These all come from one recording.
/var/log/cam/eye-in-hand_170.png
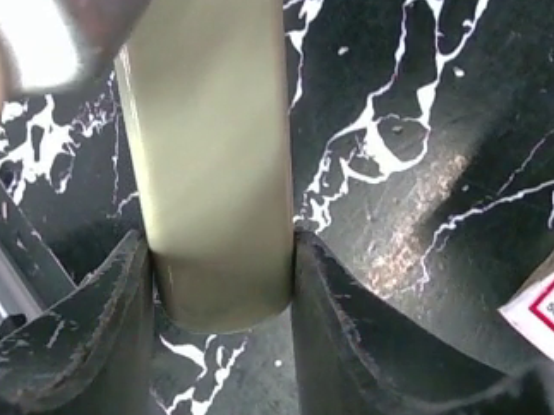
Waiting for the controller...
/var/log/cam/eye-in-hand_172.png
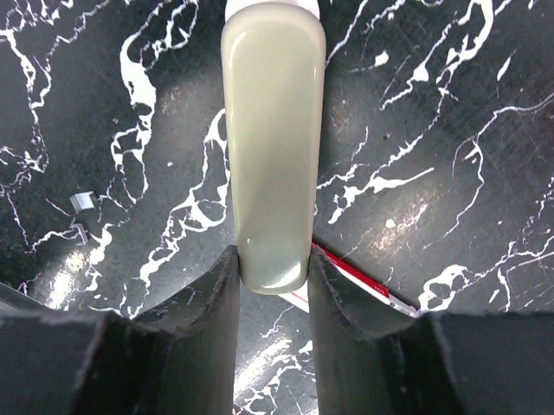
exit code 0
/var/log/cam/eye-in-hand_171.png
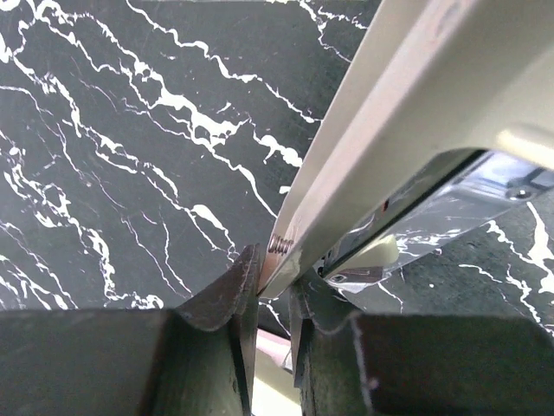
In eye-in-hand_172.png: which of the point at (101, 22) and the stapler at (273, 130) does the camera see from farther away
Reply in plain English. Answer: The point at (101, 22), it's more distant.
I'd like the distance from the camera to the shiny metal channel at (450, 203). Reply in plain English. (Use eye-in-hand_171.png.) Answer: Roughly 9.0 cm from the viewpoint.
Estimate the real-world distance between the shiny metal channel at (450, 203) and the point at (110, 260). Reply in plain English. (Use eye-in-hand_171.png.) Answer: About 28.0 cm.
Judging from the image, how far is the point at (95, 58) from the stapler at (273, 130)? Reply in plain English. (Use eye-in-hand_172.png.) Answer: About 12.7 cm apart.
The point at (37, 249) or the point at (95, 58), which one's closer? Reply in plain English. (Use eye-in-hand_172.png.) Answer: The closer one is the point at (95, 58).
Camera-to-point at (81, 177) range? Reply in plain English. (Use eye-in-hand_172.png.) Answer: The camera is 19.5 cm from the point at (81, 177).
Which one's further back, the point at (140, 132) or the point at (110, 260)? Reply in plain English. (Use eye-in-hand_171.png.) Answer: The point at (110, 260) sits farther back.
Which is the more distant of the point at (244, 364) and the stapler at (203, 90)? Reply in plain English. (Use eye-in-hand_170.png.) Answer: My answer is the point at (244, 364).
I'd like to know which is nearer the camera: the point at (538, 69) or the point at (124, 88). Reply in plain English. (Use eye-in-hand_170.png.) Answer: Pretty sure it's the point at (124, 88).
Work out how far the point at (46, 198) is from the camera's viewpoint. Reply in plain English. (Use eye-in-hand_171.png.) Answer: Close to 30.9 cm.
